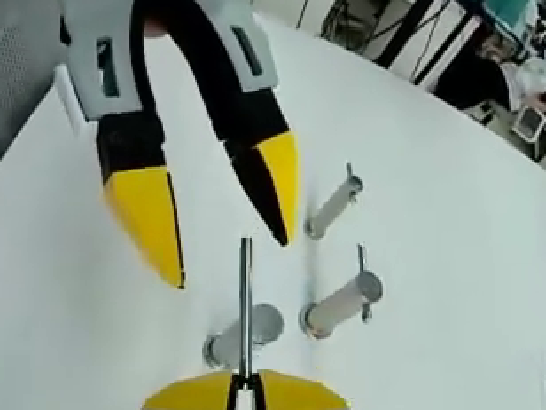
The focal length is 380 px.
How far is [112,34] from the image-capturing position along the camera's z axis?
4.91 inches

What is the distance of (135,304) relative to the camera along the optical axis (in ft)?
0.678

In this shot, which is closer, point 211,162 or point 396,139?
point 211,162

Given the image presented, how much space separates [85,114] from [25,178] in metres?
0.143

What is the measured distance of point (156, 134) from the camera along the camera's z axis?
0.131 m

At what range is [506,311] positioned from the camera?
355mm

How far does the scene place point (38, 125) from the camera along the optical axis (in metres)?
0.246

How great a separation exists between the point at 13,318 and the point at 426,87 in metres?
2.401

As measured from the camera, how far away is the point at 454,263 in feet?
1.172

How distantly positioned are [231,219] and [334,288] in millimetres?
93

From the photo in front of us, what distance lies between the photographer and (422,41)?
6.235 ft

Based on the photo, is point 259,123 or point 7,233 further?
point 7,233

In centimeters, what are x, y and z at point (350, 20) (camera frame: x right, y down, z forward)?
(58.6, -131.3, 243.8)

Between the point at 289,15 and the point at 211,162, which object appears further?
the point at 289,15

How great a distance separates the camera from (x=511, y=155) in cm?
64.1

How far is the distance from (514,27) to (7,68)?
77.11 inches

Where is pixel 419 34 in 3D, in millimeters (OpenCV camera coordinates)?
(864, -963, 1889)
